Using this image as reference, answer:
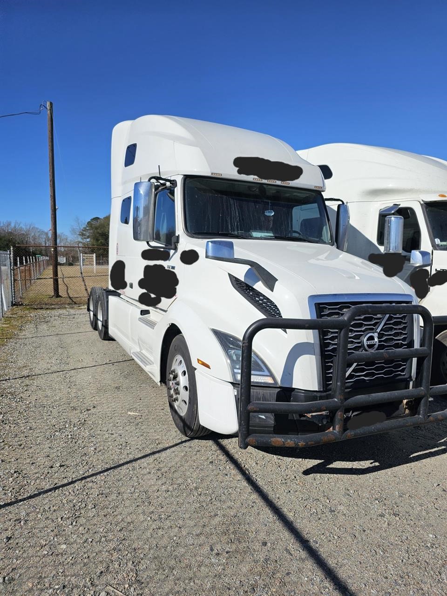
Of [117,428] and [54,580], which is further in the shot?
[117,428]

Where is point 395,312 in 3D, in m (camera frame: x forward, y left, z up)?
(3.12, -1.26, -0.10)

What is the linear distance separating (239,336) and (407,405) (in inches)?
59.2

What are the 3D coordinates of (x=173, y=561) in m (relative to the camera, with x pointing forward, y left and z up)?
(2.57, 0.30, -1.60)

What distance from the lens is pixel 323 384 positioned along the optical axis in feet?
10.3

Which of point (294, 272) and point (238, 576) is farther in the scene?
point (294, 272)

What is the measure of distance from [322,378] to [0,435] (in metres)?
3.23

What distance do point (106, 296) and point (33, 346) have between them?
5.86ft

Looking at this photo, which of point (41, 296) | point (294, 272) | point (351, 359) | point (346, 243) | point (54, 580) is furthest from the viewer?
point (41, 296)

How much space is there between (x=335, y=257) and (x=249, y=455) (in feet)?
6.88

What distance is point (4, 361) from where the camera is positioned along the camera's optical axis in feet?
23.1

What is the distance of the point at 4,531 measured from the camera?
277 cm

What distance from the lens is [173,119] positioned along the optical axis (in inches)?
210

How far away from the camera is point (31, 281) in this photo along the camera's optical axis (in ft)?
78.0

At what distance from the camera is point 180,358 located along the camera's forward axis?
4.12 meters

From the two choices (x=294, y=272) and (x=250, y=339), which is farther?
(x=294, y=272)

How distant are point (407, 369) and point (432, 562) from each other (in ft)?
4.67

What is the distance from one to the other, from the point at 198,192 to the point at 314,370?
244 centimetres

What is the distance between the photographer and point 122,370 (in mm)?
6629

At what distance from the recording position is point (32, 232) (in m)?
73.2

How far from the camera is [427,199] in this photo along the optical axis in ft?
19.9

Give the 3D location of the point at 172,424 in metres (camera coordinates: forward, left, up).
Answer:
(4.60, 0.55, -1.38)

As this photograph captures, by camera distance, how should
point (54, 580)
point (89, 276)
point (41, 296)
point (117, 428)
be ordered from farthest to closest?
point (89, 276)
point (41, 296)
point (117, 428)
point (54, 580)
